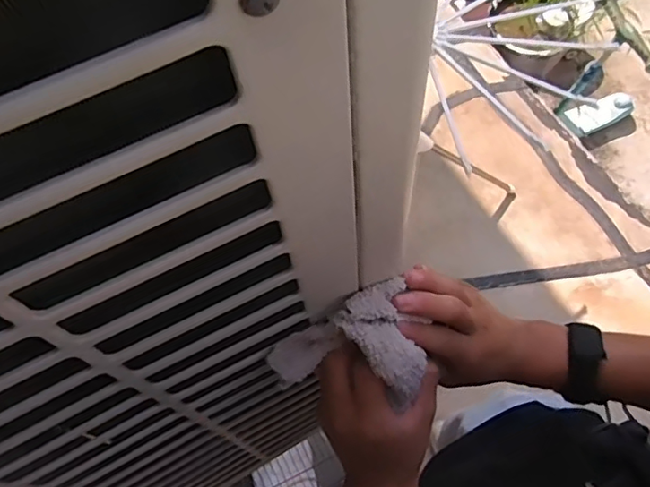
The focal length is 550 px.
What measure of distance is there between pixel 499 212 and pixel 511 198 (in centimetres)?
7.1

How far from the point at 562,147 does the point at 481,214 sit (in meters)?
0.43

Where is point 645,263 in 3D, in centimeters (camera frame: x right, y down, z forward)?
(100.5, 6.3, 172.8)

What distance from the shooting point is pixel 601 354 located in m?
0.41

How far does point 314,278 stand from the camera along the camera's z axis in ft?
0.97

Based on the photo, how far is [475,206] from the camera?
67.69 inches

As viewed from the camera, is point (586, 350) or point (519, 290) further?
point (519, 290)

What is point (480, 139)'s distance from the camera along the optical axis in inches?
74.90

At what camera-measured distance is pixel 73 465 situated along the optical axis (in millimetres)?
371

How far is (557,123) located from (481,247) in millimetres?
596

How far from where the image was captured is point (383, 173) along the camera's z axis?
24.6cm

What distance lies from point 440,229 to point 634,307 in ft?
1.97

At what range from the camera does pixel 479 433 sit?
51.1 centimetres

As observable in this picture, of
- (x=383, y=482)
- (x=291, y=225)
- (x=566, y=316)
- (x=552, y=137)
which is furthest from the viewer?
(x=552, y=137)

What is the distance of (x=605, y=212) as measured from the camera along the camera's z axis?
176.0 cm

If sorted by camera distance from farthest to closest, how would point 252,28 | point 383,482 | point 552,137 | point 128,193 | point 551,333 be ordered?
point 552,137
point 551,333
point 383,482
point 128,193
point 252,28

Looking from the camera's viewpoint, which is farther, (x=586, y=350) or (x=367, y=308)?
(x=586, y=350)

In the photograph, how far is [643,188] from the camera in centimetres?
243.5

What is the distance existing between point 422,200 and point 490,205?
0.25m

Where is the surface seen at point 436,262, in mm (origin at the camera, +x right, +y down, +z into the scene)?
(335, 58, 1661)

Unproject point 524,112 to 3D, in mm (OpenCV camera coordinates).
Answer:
(717, -471, 1978)

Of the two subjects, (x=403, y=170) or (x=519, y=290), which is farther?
(x=519, y=290)

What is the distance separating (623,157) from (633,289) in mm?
1090
